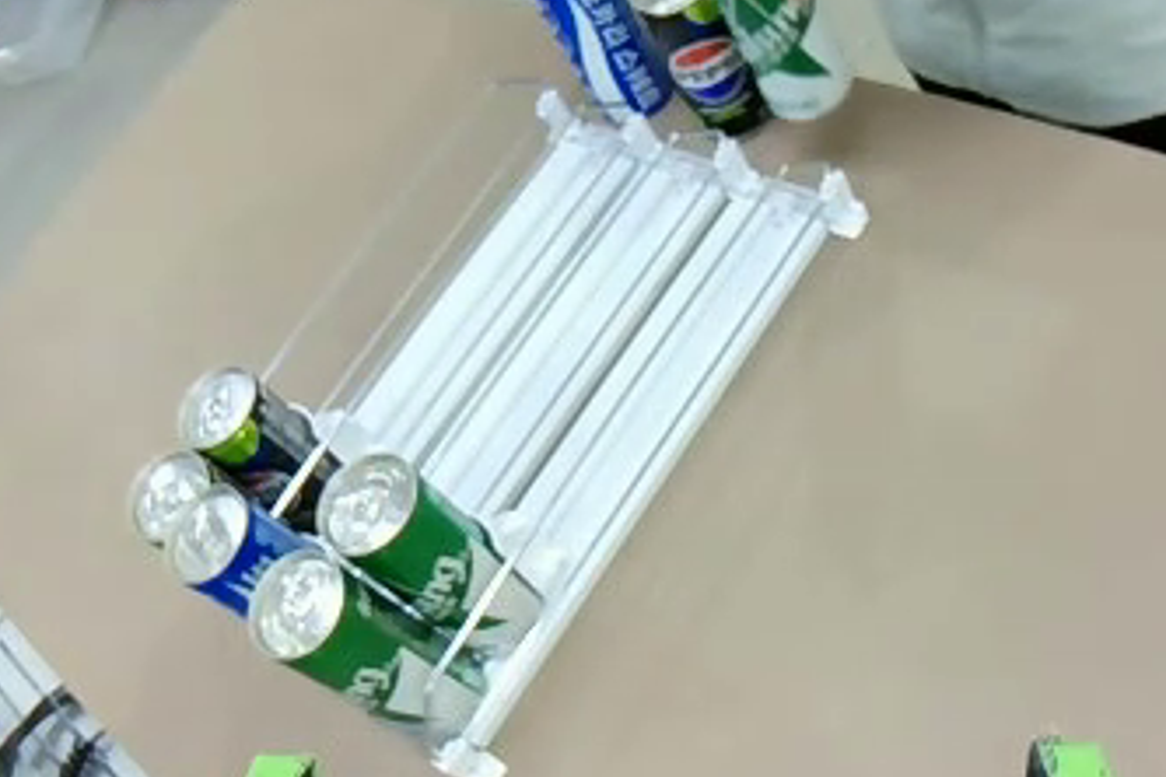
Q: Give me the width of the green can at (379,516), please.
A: 48 mm or so.
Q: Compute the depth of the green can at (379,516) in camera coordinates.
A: I'd estimate 544 mm.
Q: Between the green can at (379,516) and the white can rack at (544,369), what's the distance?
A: ~204 mm
